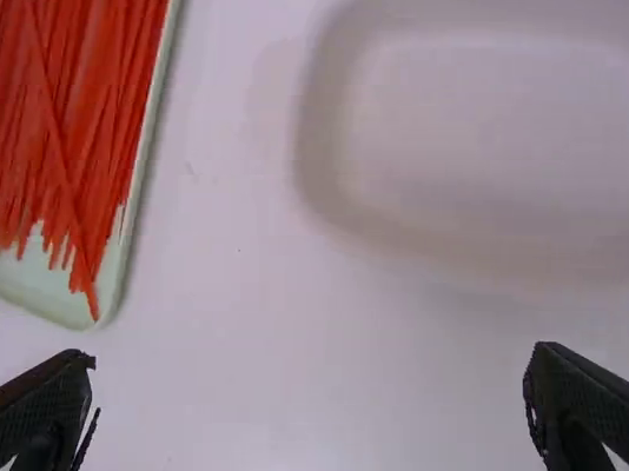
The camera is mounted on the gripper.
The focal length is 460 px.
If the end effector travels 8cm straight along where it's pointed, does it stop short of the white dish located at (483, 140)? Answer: Yes.
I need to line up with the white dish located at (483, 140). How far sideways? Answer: Close to 9cm right.
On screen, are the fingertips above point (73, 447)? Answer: Yes.
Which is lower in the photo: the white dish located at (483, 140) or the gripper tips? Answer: The gripper tips are lower in the photo.
